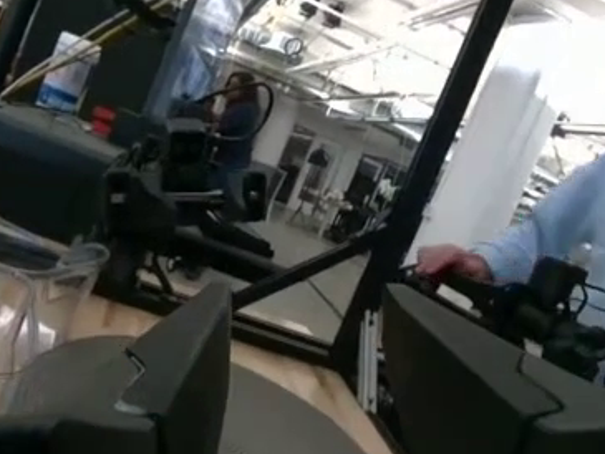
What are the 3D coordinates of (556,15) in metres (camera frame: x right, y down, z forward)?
(1.646, -1.381, 3.586)

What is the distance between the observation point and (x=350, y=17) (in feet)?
14.693

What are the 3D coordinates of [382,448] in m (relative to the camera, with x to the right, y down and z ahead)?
(0.081, 0.229, 0.570)

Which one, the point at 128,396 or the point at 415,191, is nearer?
the point at 128,396

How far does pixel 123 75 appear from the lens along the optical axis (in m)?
1.162

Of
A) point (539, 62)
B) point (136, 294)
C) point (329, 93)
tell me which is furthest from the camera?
point (329, 93)

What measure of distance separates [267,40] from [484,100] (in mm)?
1878

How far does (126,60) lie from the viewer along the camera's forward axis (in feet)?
3.797

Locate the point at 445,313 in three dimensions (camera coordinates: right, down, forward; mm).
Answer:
(23, 14, 91)

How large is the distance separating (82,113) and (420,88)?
393.4 cm

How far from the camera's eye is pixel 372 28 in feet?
14.832

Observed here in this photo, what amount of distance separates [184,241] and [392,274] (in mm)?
305

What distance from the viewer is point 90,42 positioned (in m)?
1.111

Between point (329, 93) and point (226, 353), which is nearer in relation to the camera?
point (226, 353)

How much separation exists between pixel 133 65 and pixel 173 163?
0.698 metres

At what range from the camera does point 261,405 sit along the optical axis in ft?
1.576

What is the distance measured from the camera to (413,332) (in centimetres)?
8.9

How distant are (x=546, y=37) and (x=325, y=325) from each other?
134.71 inches

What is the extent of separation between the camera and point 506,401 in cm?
6.4

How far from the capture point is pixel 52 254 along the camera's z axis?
57.8 centimetres

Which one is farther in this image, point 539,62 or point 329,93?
point 329,93

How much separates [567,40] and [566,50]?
62 millimetres

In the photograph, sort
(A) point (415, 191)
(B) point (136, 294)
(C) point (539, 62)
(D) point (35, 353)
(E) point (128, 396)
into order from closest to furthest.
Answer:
(E) point (128, 396) < (D) point (35, 353) < (B) point (136, 294) < (A) point (415, 191) < (C) point (539, 62)
